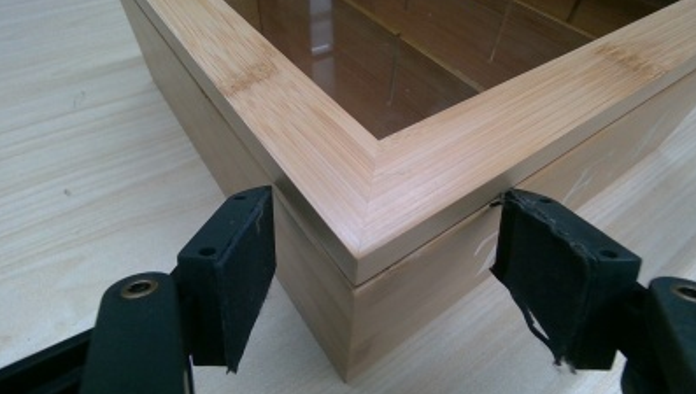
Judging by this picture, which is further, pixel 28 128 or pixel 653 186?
pixel 28 128

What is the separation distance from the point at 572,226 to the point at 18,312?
0.20m

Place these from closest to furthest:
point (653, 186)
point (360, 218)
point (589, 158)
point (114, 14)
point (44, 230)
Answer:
point (360, 218)
point (589, 158)
point (44, 230)
point (653, 186)
point (114, 14)

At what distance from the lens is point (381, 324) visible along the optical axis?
98mm

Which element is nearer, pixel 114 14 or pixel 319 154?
pixel 319 154

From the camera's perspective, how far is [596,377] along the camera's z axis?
0.14m

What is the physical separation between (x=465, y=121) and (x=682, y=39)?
3.70 inches

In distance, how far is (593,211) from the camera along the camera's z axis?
0.627 ft

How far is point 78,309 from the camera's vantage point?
0.15 meters

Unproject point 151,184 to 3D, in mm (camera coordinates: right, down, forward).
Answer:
(-101, -6, 198)

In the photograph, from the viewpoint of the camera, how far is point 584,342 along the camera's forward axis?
0.07 meters

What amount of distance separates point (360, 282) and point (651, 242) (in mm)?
180

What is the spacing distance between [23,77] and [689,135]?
432mm

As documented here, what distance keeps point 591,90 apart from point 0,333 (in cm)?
22.0

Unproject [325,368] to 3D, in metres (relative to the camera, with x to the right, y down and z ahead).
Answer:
(-0.008, 0.064, 0.142)

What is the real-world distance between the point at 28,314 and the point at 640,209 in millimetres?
285

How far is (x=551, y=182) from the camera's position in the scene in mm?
112

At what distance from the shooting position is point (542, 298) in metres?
0.08

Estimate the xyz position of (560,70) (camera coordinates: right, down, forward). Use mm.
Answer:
(58, -35, 103)

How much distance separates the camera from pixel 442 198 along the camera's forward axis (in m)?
0.07

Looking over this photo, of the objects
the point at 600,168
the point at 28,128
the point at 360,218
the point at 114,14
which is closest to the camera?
the point at 360,218

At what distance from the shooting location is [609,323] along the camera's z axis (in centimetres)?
6.6

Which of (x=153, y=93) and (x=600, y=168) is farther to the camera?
(x=153, y=93)
